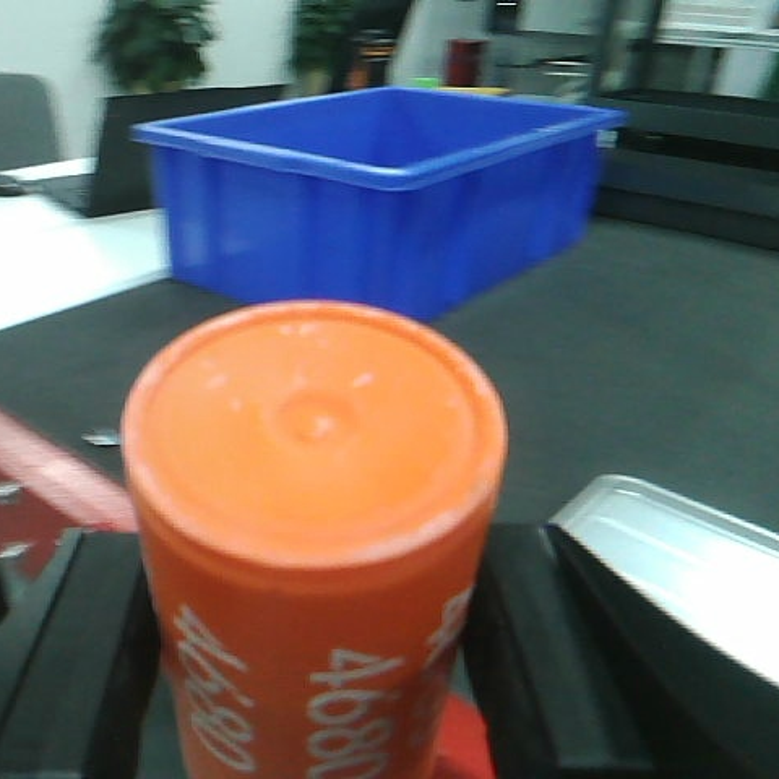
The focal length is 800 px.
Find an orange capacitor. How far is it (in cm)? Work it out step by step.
Pixel: (314, 445)
Endpoints: (143, 540), (482, 540)
Size in pixels = 482 - 143 = 339 px
True size ~ 3.7 cm
Distance = focal length * true size / size in pixels = 800 * 3.7 / 339 = 8.7 cm
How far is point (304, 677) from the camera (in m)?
0.088
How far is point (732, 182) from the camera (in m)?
1.042
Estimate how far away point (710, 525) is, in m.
0.529
